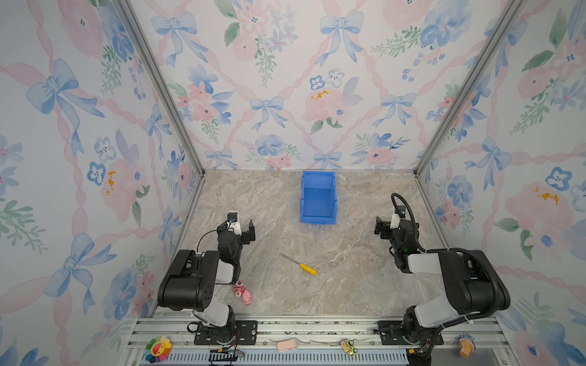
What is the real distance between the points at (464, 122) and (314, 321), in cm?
97.5
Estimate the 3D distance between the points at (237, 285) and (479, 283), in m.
0.688
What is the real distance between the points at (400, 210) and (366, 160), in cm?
48.3
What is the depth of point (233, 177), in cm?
120.0
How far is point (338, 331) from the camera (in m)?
0.769
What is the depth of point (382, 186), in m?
1.165
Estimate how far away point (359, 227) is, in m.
1.017
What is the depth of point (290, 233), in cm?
99.4
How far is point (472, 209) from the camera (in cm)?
89.2
